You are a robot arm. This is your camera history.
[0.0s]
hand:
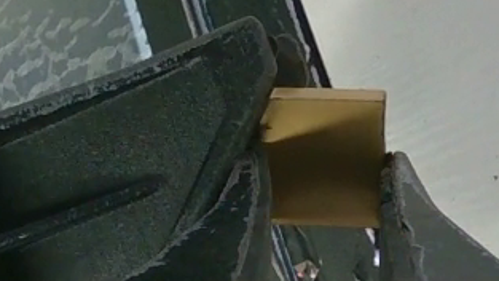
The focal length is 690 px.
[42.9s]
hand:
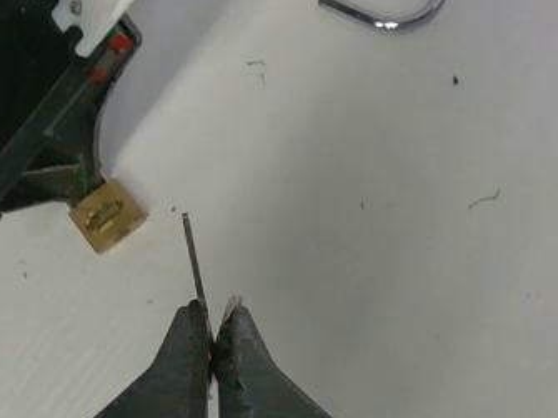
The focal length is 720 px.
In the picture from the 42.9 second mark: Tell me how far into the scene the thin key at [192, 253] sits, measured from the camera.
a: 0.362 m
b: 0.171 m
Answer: a
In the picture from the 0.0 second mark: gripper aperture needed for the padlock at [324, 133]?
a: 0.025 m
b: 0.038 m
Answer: a
